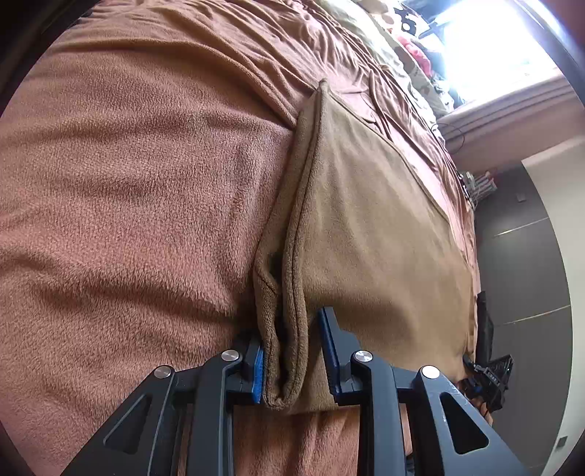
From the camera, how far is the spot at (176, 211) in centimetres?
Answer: about 9.5 centimeters
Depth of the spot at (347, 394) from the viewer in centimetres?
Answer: about 6.8 centimeters
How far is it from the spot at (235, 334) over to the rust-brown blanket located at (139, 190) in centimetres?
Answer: about 8.3 centimeters
